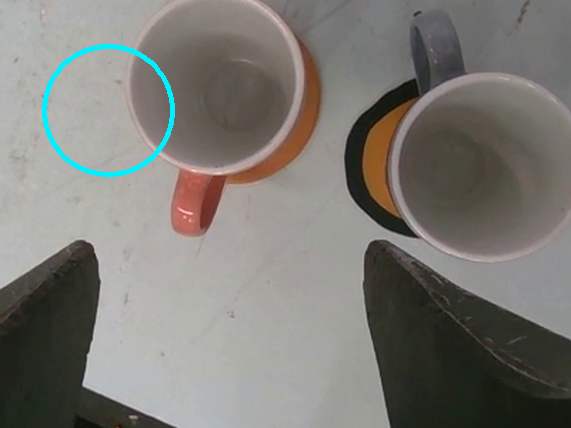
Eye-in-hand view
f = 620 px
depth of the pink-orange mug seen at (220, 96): 31.0 cm
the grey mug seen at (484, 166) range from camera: 30.4 cm
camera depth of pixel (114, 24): 32.0 cm
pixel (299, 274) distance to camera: 32.9 cm
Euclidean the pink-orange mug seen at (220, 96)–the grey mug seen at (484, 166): 13.4 cm
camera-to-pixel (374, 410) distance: 33.4 cm
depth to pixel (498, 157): 29.4 cm
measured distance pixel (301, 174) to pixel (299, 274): 5.3 cm
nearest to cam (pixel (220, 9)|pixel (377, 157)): pixel (220, 9)
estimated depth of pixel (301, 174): 32.3 cm
